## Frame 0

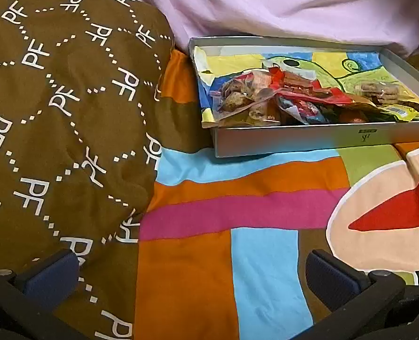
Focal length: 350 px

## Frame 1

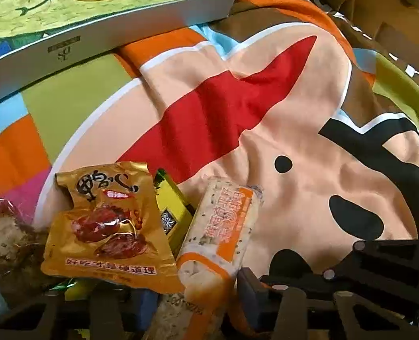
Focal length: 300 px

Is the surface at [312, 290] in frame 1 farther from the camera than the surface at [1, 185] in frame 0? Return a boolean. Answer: false
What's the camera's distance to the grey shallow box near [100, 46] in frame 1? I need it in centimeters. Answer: 19.4
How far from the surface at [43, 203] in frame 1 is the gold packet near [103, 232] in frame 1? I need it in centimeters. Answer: 5.2
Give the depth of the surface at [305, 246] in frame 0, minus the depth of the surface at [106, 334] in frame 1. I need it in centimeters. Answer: 22.6
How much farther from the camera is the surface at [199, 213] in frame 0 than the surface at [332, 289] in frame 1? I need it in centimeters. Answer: 15.2
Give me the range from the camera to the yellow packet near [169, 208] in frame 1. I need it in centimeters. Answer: 18.1
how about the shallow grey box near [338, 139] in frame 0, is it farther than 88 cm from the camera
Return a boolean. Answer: false
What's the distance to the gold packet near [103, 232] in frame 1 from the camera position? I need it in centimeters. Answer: 14.0
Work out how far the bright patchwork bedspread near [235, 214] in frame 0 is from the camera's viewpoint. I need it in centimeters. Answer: 29.8
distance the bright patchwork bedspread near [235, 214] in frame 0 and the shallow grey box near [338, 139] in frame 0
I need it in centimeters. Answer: 14.9
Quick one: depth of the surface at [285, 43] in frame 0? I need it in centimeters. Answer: 54.1
